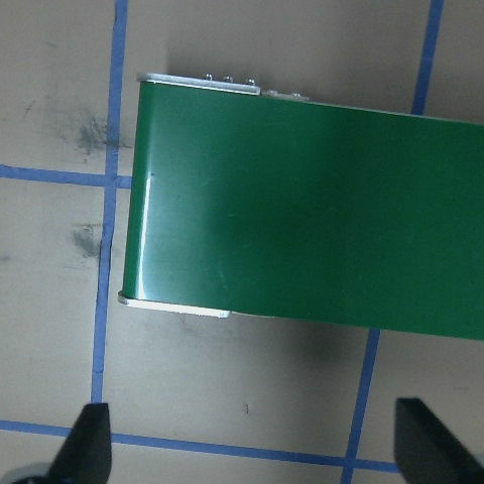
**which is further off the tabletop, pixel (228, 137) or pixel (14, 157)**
pixel (228, 137)

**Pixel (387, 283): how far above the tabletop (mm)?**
71

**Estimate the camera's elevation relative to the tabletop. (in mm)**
389

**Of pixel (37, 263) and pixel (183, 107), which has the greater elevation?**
pixel (183, 107)

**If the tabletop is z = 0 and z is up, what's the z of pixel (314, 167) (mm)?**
69

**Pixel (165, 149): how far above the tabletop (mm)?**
69

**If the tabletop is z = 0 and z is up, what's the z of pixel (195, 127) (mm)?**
70

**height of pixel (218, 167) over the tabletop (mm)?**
69

